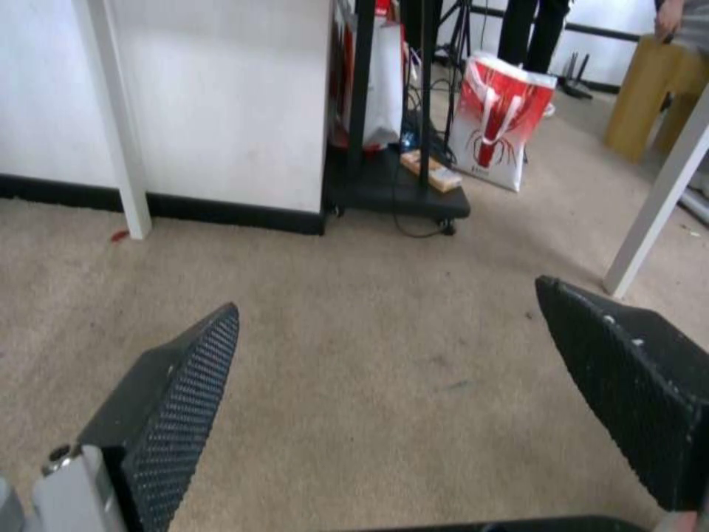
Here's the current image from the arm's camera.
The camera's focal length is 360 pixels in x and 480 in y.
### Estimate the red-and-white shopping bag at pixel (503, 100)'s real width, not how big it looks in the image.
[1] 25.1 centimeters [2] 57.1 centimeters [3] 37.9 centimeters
1

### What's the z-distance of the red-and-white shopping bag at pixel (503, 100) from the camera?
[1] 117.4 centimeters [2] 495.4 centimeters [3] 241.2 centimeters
1

